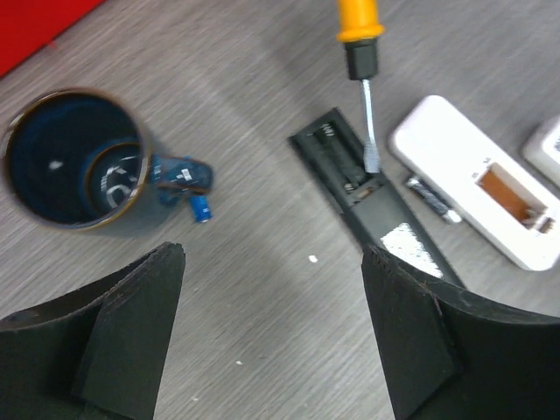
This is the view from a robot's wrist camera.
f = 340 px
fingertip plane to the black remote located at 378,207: 2.3in
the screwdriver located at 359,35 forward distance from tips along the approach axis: 2.4in
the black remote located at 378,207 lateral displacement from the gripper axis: 2.6in to the right
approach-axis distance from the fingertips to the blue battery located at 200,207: 2.3in
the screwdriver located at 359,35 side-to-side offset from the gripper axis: 1.4in to the right
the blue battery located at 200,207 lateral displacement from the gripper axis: 1.8in to the left
